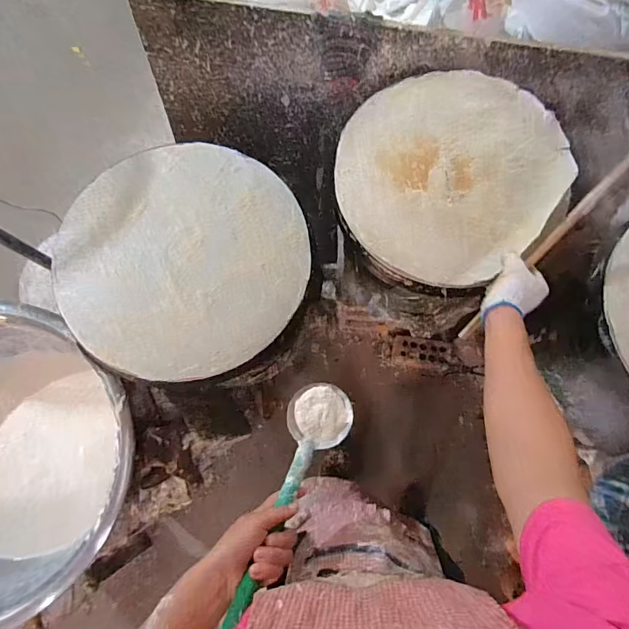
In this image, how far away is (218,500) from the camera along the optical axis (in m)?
1.246

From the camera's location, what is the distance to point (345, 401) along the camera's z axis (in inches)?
22.41

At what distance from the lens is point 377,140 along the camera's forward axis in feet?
2.100

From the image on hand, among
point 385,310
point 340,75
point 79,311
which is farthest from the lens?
point 385,310

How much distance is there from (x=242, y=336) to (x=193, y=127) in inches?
19.10

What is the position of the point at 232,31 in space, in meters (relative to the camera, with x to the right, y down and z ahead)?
(-0.126, -0.443, 0.647)

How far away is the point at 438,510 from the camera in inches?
46.60

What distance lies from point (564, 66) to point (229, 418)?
3.810ft

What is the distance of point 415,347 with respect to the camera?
124.1 cm

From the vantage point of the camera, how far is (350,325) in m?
1.320

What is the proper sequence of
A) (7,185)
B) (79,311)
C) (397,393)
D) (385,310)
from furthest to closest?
(7,185), (397,393), (385,310), (79,311)

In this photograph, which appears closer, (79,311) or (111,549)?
(79,311)

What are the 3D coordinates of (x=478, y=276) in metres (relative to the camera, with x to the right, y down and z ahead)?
(0.251, -0.058, 0.594)

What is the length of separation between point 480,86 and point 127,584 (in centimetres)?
148.1

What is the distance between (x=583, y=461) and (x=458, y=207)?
73.7 cm

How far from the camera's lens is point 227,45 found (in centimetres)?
66.8

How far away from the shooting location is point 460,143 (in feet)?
2.076

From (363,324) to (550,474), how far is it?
94.5 cm

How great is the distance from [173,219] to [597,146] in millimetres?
842

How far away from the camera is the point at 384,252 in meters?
0.608

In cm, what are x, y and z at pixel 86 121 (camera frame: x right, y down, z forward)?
(-84.7, -72.2, 158.8)

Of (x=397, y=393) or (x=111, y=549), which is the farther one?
(x=397, y=393)

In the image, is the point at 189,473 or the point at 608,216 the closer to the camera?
the point at 189,473
